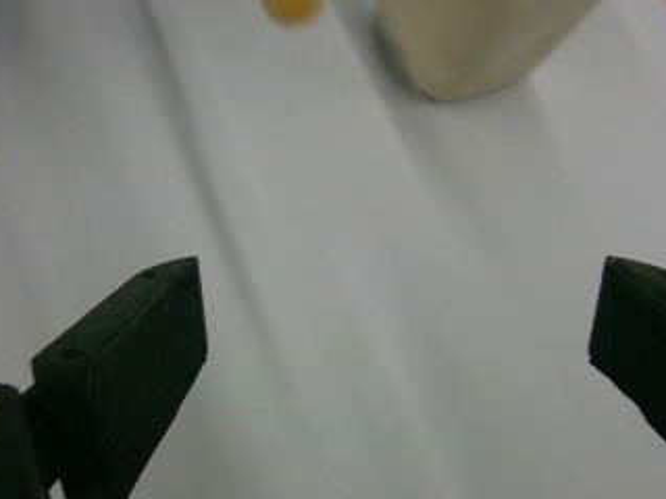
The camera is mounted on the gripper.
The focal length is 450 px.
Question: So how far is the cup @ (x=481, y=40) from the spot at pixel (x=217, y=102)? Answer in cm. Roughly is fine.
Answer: ~13 cm

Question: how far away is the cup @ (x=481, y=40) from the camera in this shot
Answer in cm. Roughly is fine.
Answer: ~19 cm

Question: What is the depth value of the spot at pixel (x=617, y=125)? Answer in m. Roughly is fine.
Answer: ~0.26 m

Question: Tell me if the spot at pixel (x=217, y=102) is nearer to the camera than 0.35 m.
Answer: yes

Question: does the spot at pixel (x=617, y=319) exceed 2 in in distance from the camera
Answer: yes

